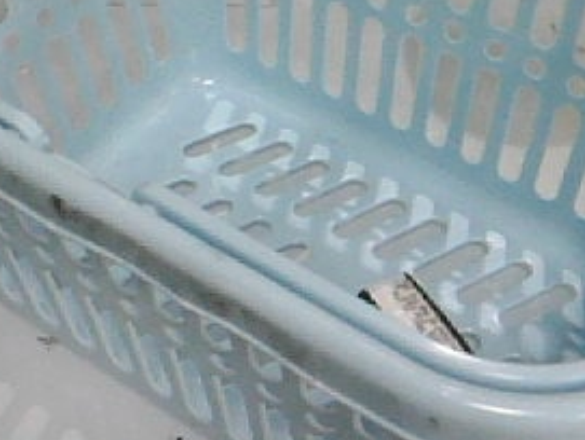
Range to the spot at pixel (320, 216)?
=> I'd estimate 48.6 cm.
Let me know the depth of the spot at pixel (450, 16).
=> Approximately 43.1 cm.
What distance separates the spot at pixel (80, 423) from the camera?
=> Its depth is about 43.2 cm.
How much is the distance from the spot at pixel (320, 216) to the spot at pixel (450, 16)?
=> They're about 11.1 cm apart.
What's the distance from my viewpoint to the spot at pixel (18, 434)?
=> The camera is 43.0 cm from the spot at pixel (18, 434).
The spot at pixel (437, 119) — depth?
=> Approximately 48.1 cm.
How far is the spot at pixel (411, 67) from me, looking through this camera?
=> About 47.3 cm.
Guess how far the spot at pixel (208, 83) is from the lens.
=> Roughly 53.6 cm from the viewpoint.
